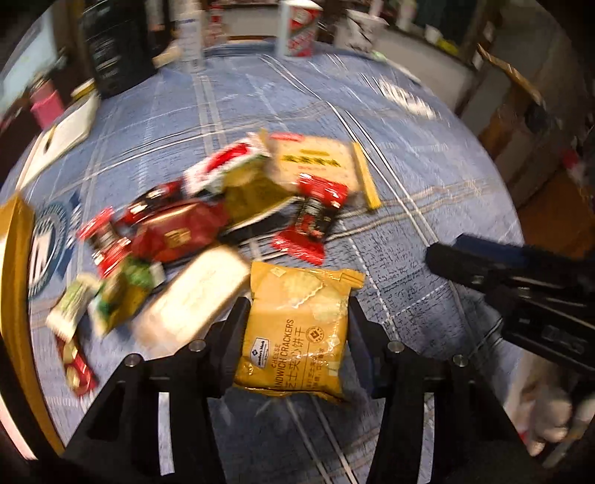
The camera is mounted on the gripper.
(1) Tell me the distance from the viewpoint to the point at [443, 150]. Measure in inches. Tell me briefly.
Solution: It's about 10.4 inches away.
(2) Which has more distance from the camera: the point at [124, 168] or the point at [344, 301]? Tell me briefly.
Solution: The point at [124, 168] is deeper.
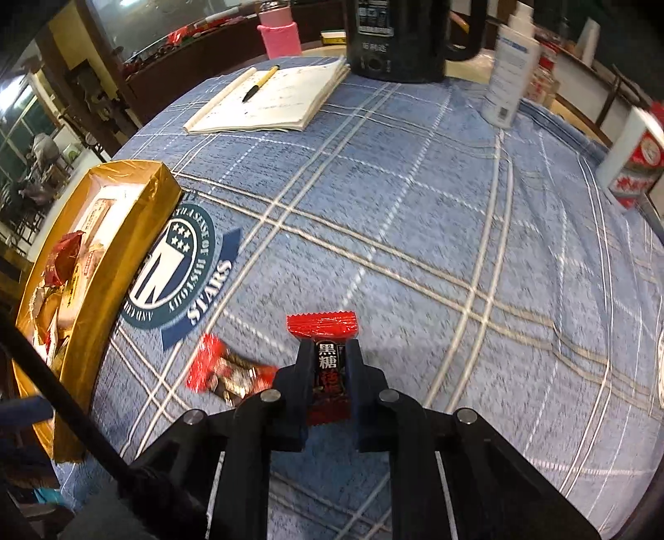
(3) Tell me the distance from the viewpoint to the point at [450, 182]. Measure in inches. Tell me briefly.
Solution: It's about 7.1 inches away.
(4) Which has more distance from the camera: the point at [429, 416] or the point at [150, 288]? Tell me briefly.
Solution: The point at [150, 288] is deeper.
